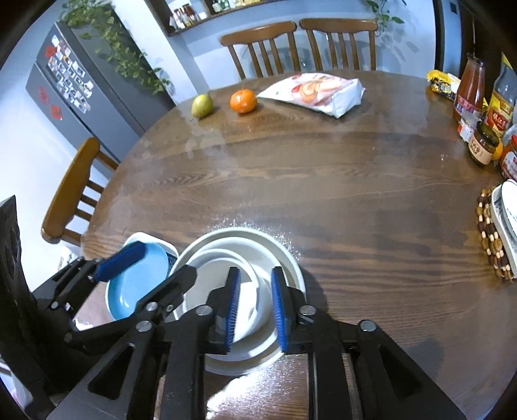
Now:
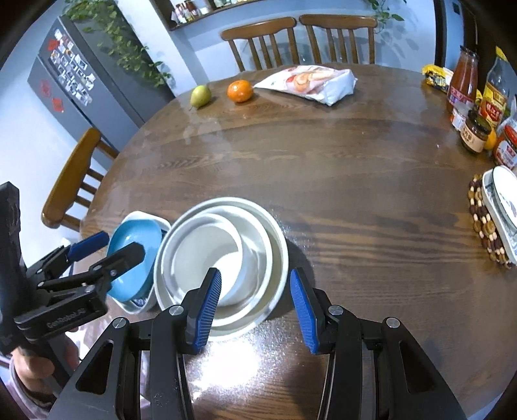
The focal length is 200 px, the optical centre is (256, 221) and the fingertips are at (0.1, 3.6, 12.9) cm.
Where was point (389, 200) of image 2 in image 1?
[402, 221]
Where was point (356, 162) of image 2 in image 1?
[368, 180]
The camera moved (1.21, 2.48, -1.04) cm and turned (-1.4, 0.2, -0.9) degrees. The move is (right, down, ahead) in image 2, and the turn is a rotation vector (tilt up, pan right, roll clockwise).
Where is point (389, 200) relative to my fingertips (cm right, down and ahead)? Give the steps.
Match in image 1: (402, 221)
Lens distortion: too large to triangulate
Depth by eye ~ 20.8 cm
Right of the camera ~ 16.6 cm
Down from the camera ~ -2.6 cm
From the fingertips = (right, down, depth) - fingertips = (16.6, -2.6, 20.8) - (0.1, 3.6, 12.9) = (16.5, -6.2, 7.9) cm
Between the fingers? no
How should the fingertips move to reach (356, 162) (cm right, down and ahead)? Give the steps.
Match in image 1: (368, 180)
Lens distortion: too large to triangulate
Depth by eye ~ 24.8 cm
Right of the camera ~ 14.1 cm
Down from the camera ~ -8.3 cm
From the fingertips = (right, down, depth) - fingertips = (14.1, -8.3, 24.8) - (0.1, 3.6, 12.9) = (14.0, -11.9, 11.9) cm
Between the fingers? no
